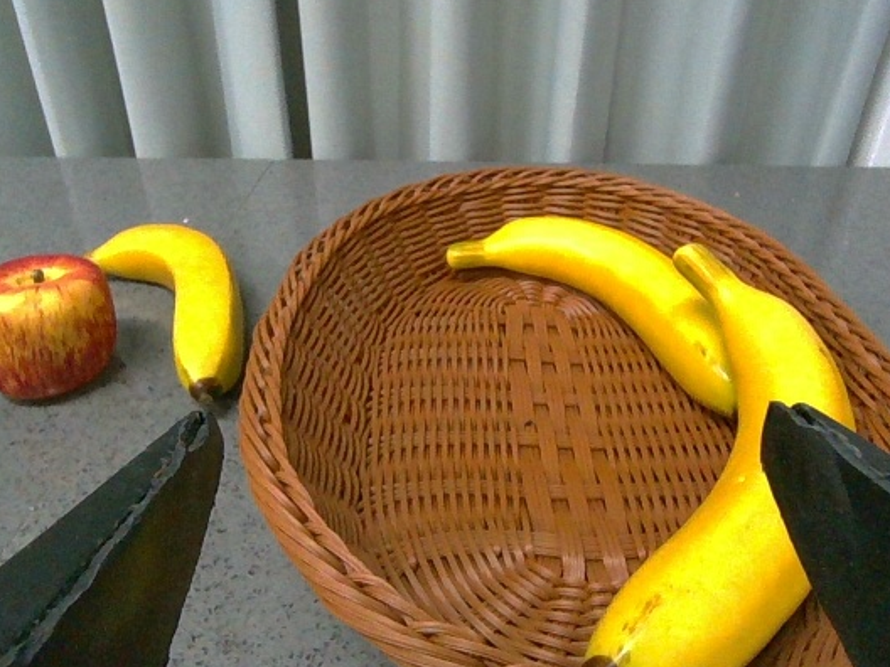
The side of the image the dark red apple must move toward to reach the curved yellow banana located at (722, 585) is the right.
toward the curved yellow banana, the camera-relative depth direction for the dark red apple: closer
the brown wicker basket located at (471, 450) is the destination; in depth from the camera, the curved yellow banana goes farther
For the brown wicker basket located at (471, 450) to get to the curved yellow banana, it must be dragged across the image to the right.
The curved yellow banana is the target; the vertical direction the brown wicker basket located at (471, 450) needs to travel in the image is down.
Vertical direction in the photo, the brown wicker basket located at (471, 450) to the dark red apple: up.
